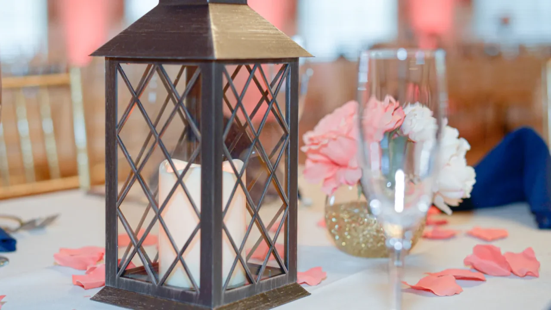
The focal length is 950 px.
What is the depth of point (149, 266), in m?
0.772
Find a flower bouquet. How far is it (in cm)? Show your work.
Position in the image: (347, 170)
Endpoints: (307, 180), (466, 141)
Apparent size = √((466 − 307)² + (180 − 141)²) = 164 px
True size ≈ 15.8 cm
Depth = focal length × true size / apparent size = 950 × 15.8 / 164 = 91.5 cm
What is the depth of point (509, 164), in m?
1.222
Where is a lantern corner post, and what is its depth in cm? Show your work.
Position in the image: (212, 184)
Endpoints: (212, 307), (213, 60)
Apparent size = √((213 − 212)² + (307 − 60)²) = 247 px
True size ≈ 18.5 cm
Depth = focal length × true size / apparent size = 950 × 18.5 / 247 = 71.2 cm
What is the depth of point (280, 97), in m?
0.792
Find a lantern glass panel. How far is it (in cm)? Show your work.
Position in the image: (255, 172)
Endpoints: (253, 282), (257, 65)
Apparent size = √((257 − 253)² + (282 − 65)²) = 217 px
True size ≈ 17.7 cm
Depth = focal length × true size / apparent size = 950 × 17.7 / 217 = 77.5 cm
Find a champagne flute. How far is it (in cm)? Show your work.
Position in the image: (399, 143)
Endpoints: (395, 309), (403, 48)
Apparent size = √((403 − 395)² + (309 − 48)²) = 261 px
True size ≈ 19.0 cm
Depth = focal length × true size / apparent size = 950 × 19.0 / 261 = 69.2 cm
